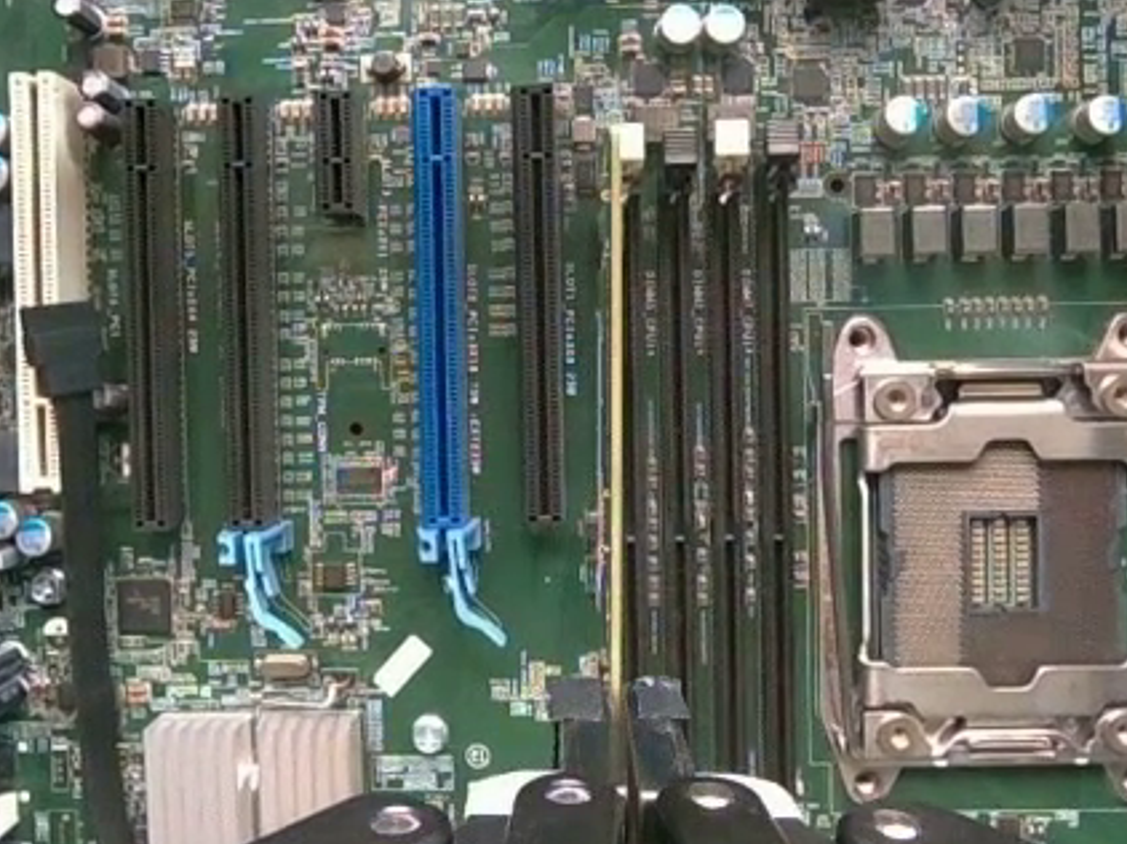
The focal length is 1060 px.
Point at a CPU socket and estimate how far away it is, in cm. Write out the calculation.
Position in the image: (1002, 495)
Opposite edges: (1002, 363), (1006, 766)
Size in the image = sqrt((1006 - 1002)^2 + (766 - 363)^2) = 403 px
Actual size ≈ 8.4 cm
Distance = focal length * actual size / size in the image = 1060 * 8.4 / 403 = 22.1 cm
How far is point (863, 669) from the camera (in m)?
0.218
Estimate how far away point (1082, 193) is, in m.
0.219
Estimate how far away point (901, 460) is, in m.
0.215
